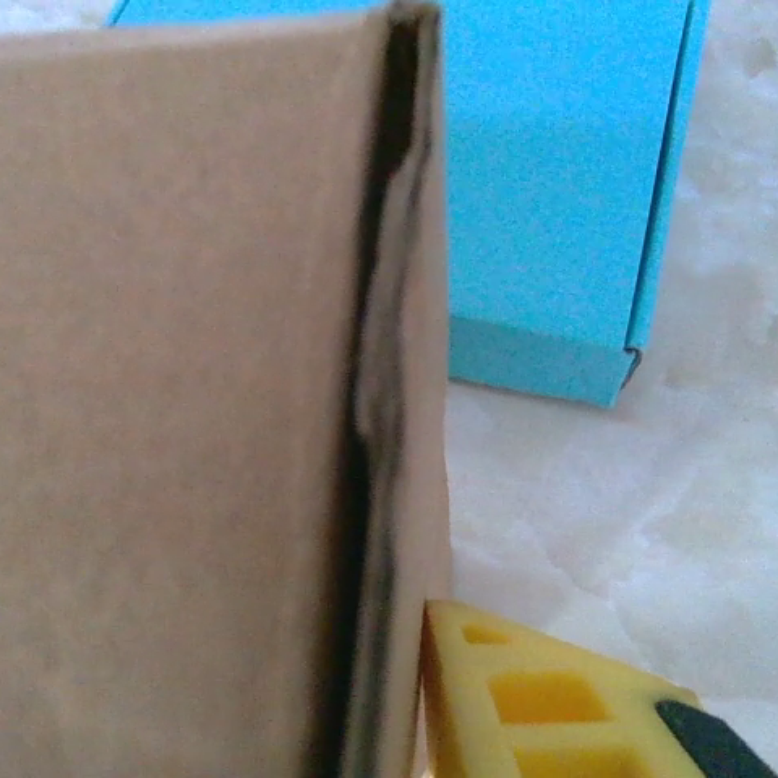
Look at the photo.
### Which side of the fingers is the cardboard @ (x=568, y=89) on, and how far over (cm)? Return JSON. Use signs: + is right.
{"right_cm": 5.8}

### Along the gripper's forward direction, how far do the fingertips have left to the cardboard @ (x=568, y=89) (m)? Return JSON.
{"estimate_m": 0.139}

